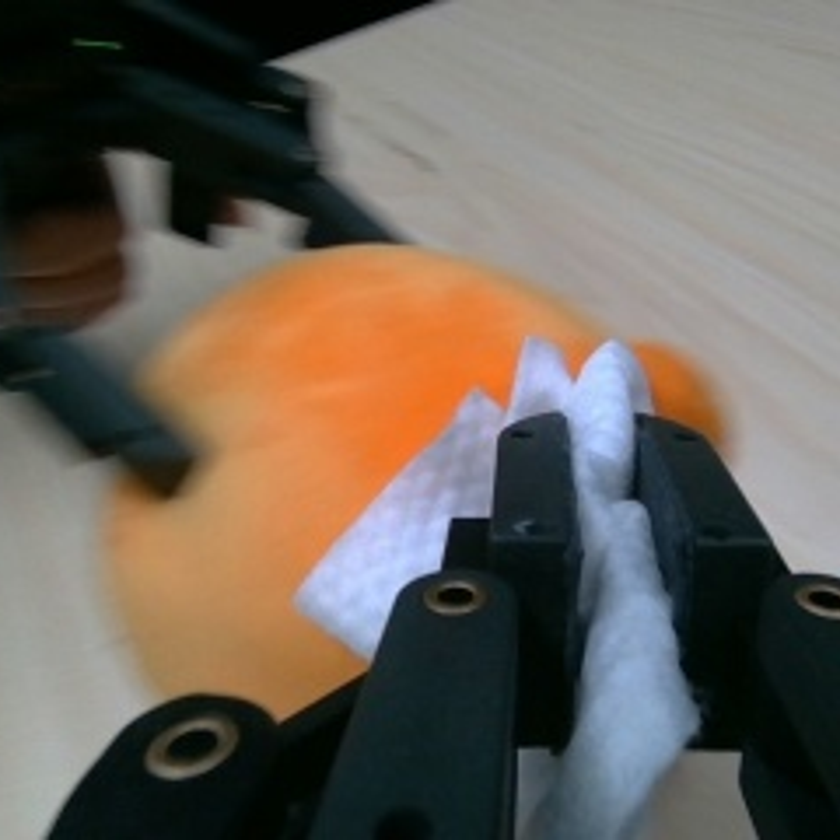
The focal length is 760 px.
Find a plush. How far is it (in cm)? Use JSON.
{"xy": [313, 376], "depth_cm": 13.3}
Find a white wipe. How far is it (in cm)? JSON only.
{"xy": [638, 712], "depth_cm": 7.3}
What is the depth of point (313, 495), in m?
0.117
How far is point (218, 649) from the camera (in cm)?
11.4
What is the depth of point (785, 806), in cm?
6.2
